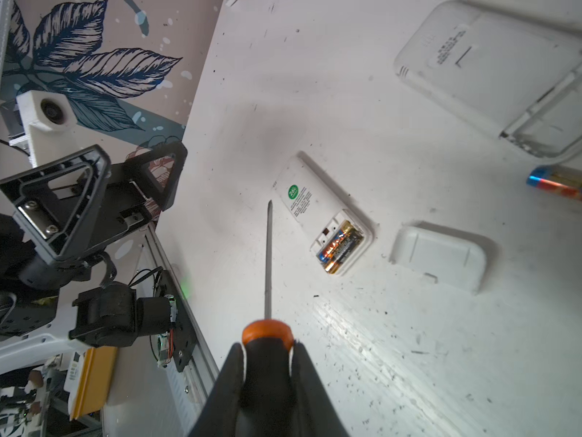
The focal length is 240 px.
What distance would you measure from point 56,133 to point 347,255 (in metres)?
0.288

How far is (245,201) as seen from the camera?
35.7 centimetres

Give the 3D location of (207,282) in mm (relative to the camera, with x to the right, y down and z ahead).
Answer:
(-139, 98, 396)

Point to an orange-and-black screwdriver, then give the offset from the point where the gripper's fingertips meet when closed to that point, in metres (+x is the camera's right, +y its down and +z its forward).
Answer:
[267, 332], offset (0.001, -0.012, -0.009)

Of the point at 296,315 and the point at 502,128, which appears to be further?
the point at 296,315

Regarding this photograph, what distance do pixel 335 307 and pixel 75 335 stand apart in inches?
14.47

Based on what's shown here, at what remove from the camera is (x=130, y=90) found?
1.744 ft

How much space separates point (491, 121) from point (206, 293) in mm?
391

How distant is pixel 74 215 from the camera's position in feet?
0.521

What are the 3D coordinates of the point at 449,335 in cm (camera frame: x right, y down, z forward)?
(10.3, 7.2, 17.4)

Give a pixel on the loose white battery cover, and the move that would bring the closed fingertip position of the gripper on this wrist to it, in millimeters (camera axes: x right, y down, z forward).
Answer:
(438, 257), offset (111, -24, 88)

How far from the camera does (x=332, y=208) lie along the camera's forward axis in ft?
0.751

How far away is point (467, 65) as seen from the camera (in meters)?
0.174

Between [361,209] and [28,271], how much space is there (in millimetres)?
340

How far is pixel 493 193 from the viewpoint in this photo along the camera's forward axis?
6.66 inches

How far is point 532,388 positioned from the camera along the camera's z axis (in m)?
0.147

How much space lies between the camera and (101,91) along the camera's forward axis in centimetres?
50.1

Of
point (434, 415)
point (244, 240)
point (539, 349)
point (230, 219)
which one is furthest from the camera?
point (230, 219)

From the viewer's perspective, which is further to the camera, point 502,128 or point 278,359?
point 502,128
